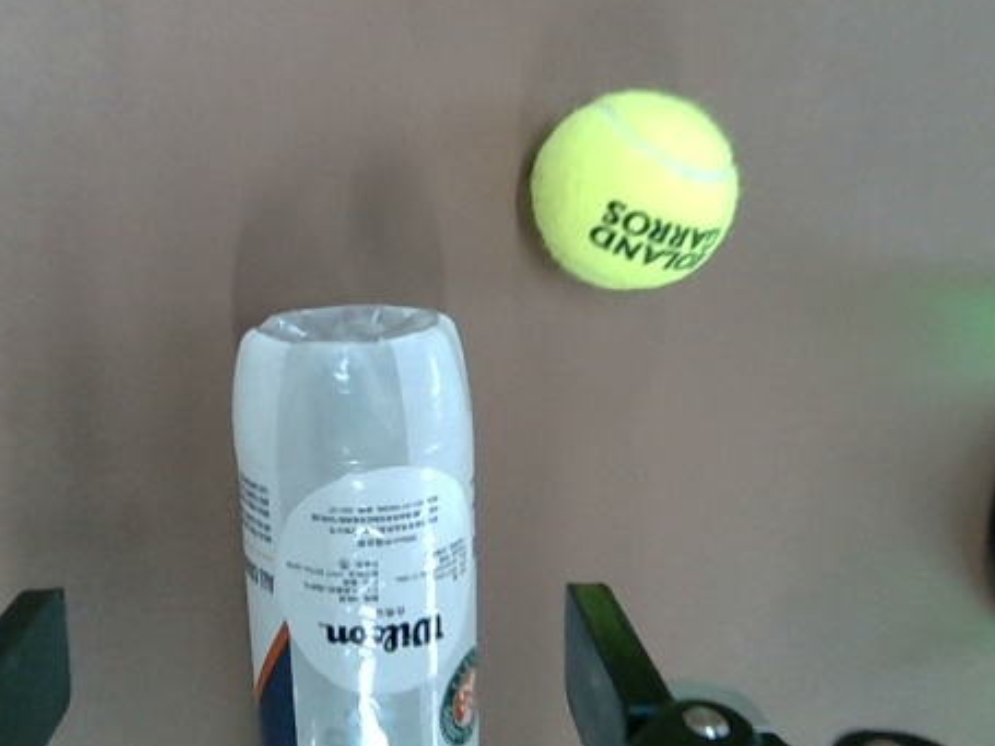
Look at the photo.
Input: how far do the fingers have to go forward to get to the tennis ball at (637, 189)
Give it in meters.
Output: 0.11
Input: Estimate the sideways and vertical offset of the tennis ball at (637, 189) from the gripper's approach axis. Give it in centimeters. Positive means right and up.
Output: (10, 8)
